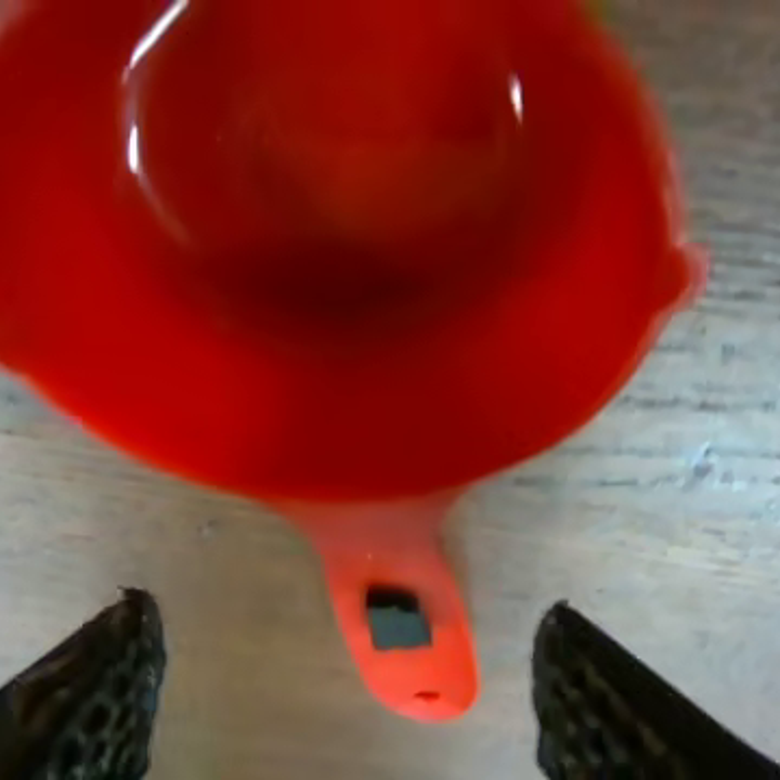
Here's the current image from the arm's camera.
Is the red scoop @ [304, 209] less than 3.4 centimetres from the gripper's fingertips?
No
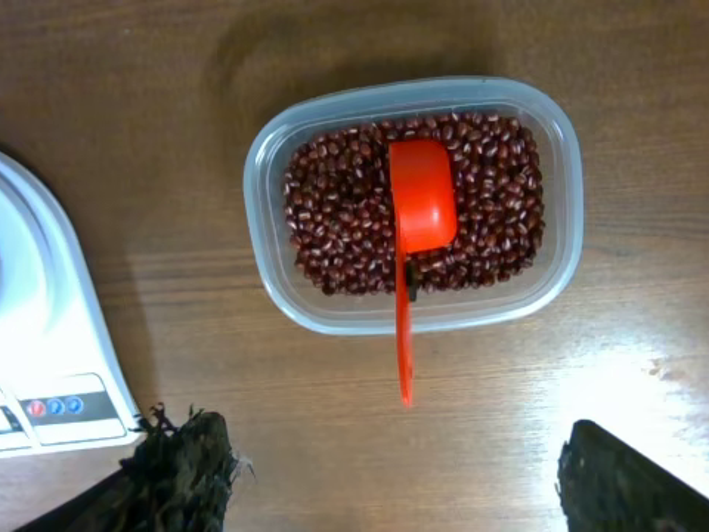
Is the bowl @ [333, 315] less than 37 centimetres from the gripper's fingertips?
Yes
